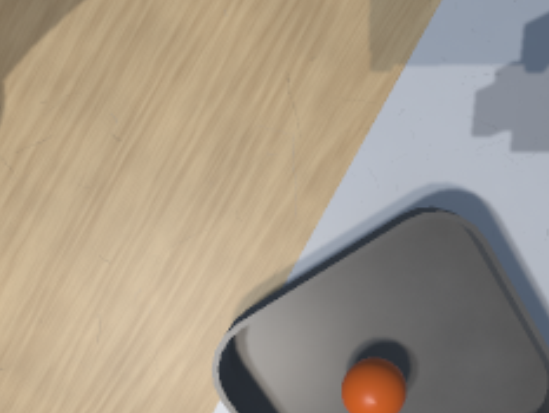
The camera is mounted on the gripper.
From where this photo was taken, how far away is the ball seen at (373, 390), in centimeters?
36.9
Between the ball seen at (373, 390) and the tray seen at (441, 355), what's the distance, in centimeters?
6.5
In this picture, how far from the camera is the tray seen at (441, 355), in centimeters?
40.4
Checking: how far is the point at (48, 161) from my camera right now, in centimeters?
43.0
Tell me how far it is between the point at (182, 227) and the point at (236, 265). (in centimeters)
4.1
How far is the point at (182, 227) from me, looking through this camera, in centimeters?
42.3
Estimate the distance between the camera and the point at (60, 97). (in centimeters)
42.6
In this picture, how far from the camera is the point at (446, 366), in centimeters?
40.4
